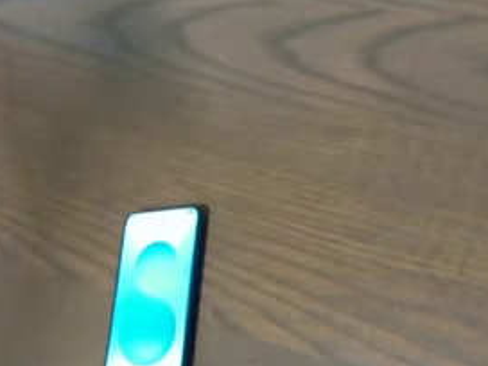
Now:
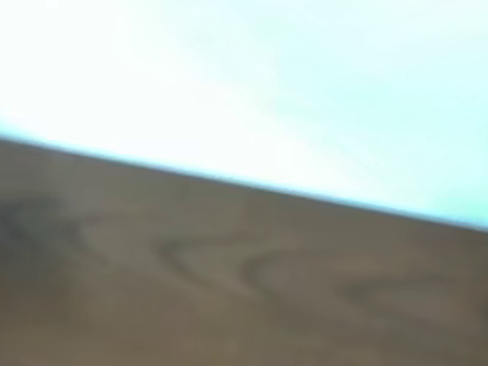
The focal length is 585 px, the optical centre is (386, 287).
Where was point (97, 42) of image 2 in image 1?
out of view
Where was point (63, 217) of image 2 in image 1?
[166, 18]
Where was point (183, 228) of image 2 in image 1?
[292, 12]
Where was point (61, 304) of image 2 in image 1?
[179, 116]
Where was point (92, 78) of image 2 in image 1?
out of view
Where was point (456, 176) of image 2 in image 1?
out of view
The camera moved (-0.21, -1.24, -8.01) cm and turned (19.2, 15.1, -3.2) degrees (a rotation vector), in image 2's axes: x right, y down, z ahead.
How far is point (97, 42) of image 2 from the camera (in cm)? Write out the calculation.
Same point in image 1: out of view, so can't triangulate
Depth by eye ≈ 53.1 cm
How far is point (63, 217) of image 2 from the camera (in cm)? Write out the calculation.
Same point in image 1: (166, 18)
Lens distortion: small
Without the rotation = (166, 18) rotated by (-19.2, -15.1, 3.2) degrees = (11, 195)
Disparity in x = 11 - 63 = -52 px
Pixels from centre = 11 - 386 = -375 px
Depth = (focal length * move right - pixels from centre * move ahead) / disparity = (585 * (-0.21) - (-375) * (-8.01)) / (-52) = (-122.85 - 3003.75) / (-52) = -3126.6 / (-52) = 60.1 cm
